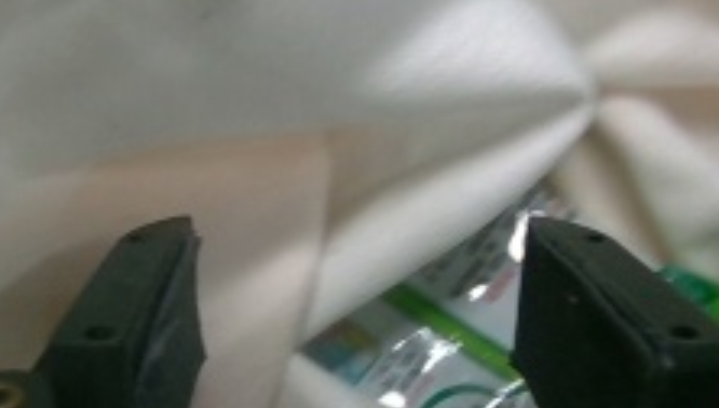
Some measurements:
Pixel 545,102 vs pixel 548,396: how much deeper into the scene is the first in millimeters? 21
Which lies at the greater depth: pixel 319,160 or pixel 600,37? pixel 600,37
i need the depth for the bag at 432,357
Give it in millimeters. 152
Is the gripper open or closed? The gripper is open.
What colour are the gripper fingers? The gripper fingers are black.
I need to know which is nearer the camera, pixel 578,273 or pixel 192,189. pixel 578,273
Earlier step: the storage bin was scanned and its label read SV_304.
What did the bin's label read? SV_304
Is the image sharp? No, it's rather blurry.
